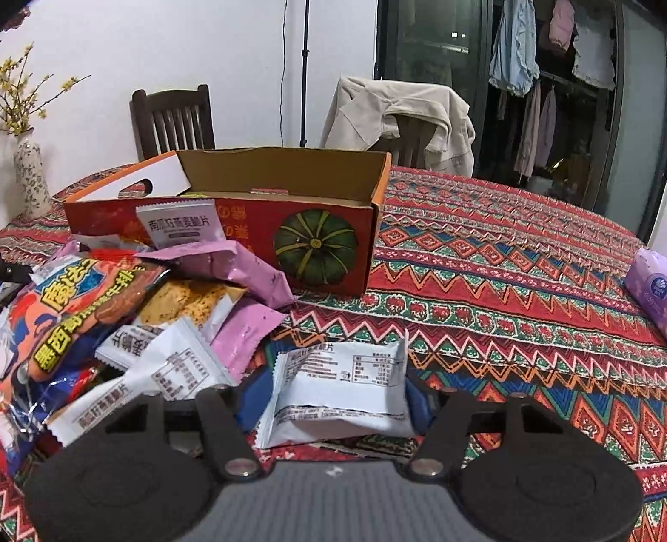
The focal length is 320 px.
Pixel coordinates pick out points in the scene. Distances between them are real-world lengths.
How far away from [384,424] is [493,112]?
318.7 centimetres

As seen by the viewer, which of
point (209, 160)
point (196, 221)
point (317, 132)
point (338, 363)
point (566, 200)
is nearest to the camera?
point (338, 363)

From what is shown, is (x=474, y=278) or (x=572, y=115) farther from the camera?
(x=572, y=115)

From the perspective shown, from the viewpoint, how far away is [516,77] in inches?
67.86

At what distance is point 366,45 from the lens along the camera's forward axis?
1486mm

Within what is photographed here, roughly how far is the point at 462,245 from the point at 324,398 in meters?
0.253

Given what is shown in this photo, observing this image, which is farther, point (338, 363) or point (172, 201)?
point (172, 201)

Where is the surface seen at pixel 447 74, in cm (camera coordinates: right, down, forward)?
(69.3, -123.7, 159.7)

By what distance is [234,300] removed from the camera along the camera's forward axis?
162 millimetres

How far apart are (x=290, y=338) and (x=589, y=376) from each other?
0.208 meters

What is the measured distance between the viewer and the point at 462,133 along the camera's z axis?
0.968 meters

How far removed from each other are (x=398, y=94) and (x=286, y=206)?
3.339ft

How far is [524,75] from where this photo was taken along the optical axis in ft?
5.562

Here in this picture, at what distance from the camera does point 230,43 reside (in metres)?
1.088

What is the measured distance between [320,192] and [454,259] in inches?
8.18

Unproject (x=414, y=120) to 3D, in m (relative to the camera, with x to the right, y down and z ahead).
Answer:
(0.286, -0.546, 1.018)

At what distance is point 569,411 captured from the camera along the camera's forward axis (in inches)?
5.30

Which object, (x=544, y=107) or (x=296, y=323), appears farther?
(x=544, y=107)

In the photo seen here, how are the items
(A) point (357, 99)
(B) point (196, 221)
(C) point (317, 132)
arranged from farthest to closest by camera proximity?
(C) point (317, 132)
(A) point (357, 99)
(B) point (196, 221)

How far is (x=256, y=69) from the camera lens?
1.328m

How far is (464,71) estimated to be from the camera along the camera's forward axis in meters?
1.538

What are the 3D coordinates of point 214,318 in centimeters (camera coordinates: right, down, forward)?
(-5.9, 2.2, 14.7)

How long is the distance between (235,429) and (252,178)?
15.95 inches
